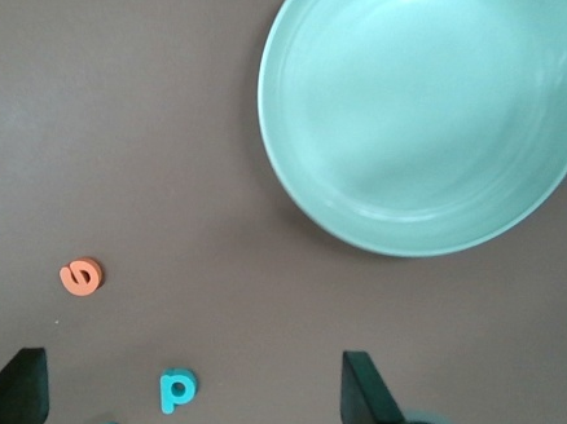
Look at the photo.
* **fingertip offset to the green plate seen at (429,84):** 13.5 centimeters right, 10.2 centimeters up and 16.0 centimeters forward
